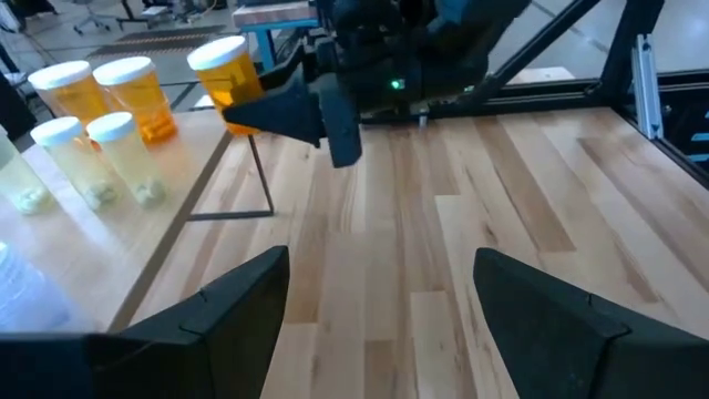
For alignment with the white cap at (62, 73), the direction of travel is left.
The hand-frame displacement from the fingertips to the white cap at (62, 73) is 25.2 cm to the left, 5.5 cm up and 21.2 cm forward.
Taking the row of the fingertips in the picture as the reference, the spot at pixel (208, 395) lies below it.
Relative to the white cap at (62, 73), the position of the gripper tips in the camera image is lower.
